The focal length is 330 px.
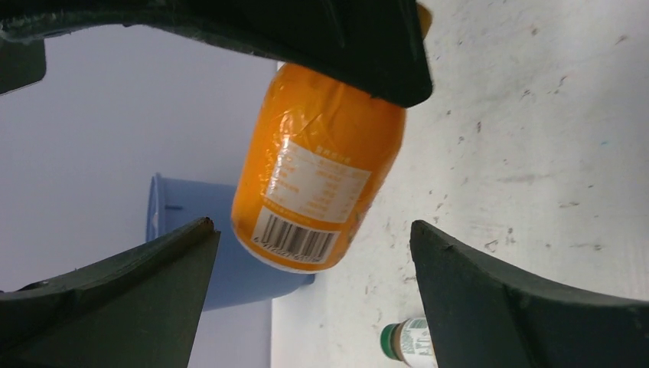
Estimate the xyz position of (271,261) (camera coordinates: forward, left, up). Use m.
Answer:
(0.142, 0.022, -0.032)

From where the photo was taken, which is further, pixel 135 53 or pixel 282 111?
pixel 135 53

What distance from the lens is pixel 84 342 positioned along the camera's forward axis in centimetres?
6.8

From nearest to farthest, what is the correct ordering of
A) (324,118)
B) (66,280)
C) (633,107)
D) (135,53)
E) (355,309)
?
(66,280)
(324,118)
(633,107)
(355,309)
(135,53)

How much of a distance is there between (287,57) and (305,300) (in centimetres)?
60.6

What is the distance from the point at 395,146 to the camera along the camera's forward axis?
0.417 ft

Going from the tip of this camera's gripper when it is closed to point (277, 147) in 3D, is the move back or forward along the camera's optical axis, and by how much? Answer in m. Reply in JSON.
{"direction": "back", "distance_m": 0.026}

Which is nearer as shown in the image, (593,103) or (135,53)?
(593,103)

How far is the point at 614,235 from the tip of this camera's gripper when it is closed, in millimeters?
243

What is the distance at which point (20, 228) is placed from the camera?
0.558m

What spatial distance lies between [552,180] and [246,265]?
415mm

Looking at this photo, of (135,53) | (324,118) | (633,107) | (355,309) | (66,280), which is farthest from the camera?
(135,53)

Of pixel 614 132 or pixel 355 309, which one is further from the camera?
pixel 355 309

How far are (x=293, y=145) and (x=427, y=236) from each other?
0.060 meters

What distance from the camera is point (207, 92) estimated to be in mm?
740

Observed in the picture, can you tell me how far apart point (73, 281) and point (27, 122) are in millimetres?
687

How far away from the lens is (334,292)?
56.3 cm

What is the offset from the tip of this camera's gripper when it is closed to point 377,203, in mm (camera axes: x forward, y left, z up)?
(328, -84, -5)

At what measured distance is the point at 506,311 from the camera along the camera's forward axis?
0.230ft

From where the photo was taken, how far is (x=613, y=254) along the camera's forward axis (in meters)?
0.244

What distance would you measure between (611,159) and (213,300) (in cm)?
50.7

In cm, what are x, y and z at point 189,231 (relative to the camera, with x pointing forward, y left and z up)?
(12.1, 4.9, -1.6)

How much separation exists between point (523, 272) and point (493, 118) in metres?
0.286

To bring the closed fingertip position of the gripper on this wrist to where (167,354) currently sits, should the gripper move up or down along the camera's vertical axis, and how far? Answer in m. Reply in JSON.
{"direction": "down", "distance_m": 0.035}

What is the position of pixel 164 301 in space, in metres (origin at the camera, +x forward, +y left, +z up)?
(0.101, 0.049, -0.035)

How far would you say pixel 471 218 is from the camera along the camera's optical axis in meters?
0.347

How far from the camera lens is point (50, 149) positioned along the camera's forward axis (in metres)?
0.586
